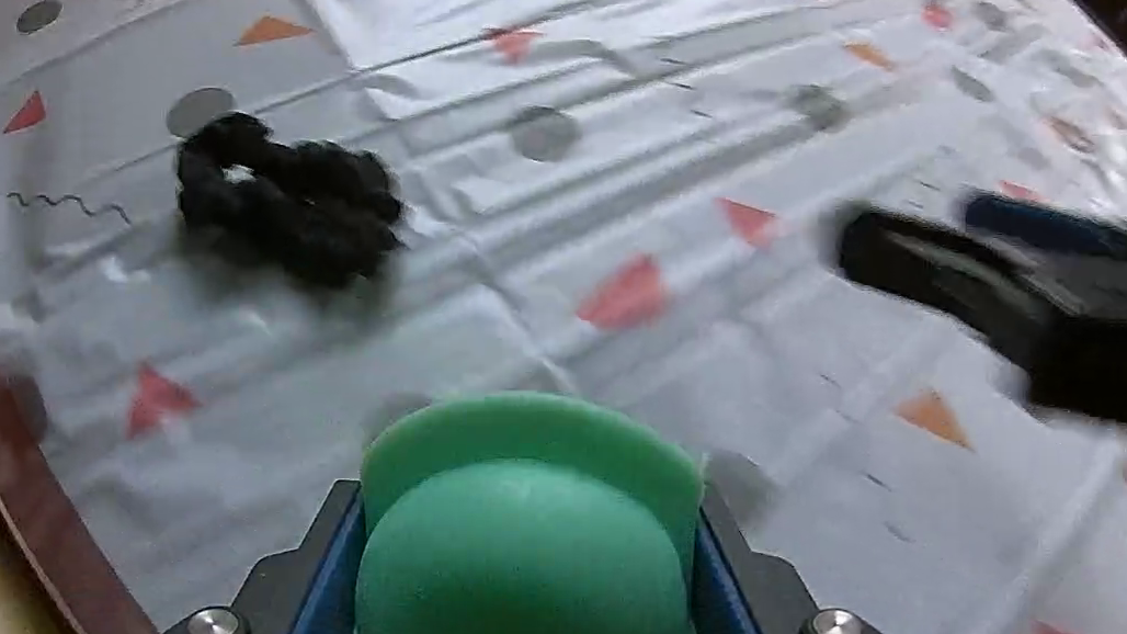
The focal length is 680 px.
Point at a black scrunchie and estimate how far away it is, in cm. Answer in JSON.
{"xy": [292, 196], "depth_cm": 21.8}
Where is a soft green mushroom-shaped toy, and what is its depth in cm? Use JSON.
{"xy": [527, 591], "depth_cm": 8.3}
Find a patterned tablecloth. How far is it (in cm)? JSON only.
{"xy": [593, 98], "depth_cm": 27.9}
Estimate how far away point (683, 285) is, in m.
0.24
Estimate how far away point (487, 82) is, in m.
0.28
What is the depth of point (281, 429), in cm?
19.7
